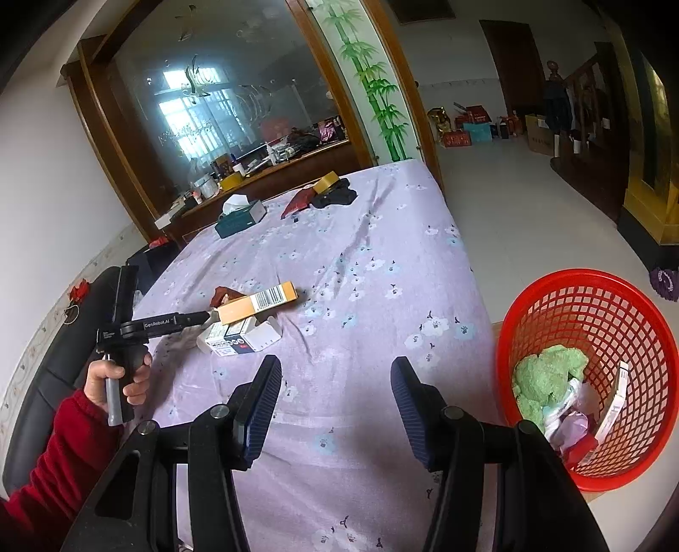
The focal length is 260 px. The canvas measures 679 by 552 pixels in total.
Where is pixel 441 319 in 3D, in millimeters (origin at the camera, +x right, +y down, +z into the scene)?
(103, 25, 235)

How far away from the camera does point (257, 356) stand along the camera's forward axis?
0.31 m

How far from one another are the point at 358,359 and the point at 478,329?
11.9 centimetres

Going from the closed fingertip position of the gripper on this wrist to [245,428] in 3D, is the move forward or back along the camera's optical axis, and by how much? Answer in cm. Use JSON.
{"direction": "back", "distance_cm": 6.0}

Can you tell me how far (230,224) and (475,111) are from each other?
408.6cm

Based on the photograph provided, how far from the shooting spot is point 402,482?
142mm

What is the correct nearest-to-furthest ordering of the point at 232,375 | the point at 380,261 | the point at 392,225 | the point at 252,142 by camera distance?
the point at 232,375, the point at 380,261, the point at 392,225, the point at 252,142

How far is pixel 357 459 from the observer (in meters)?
0.17

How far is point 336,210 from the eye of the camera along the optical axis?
1.847 ft

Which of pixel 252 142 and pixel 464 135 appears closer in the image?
pixel 252 142

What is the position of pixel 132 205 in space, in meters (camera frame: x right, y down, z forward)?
(-1.326, -0.580, 1.255)

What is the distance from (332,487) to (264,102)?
1.27 metres

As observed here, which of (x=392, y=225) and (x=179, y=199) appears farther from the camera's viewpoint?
(x=179, y=199)

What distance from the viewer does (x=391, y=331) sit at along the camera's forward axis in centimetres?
25.6

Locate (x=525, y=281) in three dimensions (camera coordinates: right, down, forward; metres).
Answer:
(1.015, -0.064, 1.116)

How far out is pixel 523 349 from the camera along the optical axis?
213mm

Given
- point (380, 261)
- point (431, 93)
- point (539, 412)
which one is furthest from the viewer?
point (431, 93)

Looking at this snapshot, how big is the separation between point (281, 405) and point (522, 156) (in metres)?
3.52

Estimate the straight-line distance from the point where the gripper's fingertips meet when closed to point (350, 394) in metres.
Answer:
0.11

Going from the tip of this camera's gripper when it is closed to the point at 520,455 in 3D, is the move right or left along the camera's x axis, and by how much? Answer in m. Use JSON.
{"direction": "right", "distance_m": 0.049}

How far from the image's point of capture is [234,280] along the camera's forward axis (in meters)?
0.49

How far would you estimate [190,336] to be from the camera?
1.316 feet

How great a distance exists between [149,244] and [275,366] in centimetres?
163.9

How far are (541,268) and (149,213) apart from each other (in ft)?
7.96

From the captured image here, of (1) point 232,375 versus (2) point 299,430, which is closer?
(2) point 299,430

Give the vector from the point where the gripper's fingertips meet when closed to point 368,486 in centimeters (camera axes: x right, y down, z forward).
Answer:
(2.3, 10.2, 2.0)

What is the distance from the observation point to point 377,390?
213mm
